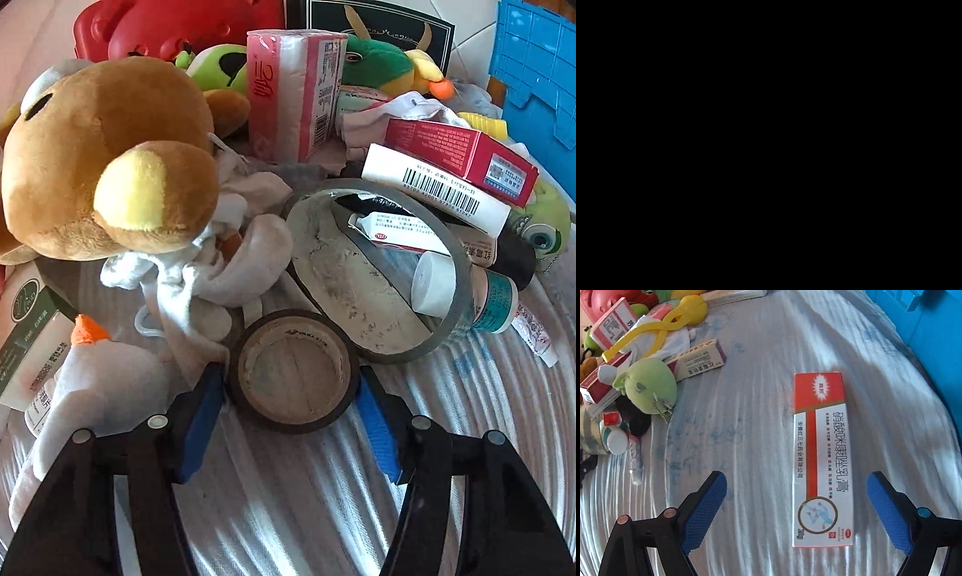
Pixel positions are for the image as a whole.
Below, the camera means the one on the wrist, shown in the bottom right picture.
The red-and-white medicine box at pixel <822, 455> is roughly 1.5 inches across.
